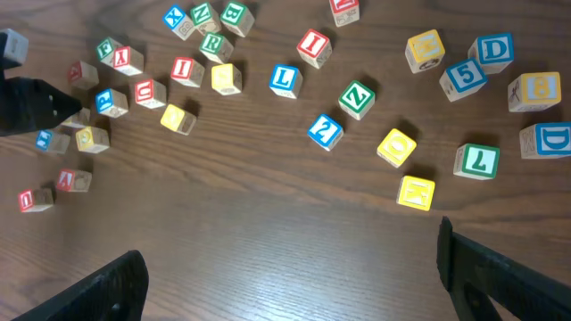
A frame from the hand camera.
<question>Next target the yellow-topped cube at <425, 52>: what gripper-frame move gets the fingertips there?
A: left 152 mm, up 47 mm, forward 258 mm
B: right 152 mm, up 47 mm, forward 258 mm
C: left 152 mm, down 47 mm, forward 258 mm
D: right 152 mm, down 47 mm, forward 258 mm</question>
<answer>B: right 152 mm, up 47 mm, forward 258 mm</answer>
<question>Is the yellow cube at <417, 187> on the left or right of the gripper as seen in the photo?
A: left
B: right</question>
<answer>B: right</answer>
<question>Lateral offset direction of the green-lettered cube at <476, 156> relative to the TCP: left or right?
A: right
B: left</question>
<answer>A: right</answer>
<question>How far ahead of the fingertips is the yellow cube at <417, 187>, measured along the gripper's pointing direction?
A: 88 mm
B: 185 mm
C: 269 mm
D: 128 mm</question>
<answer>B: 185 mm</answer>
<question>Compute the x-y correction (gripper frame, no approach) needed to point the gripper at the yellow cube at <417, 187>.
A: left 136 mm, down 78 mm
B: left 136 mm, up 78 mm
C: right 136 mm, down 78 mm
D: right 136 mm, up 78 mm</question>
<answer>C: right 136 mm, down 78 mm</answer>
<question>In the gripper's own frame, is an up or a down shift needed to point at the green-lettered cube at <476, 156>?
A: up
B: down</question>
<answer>B: down</answer>
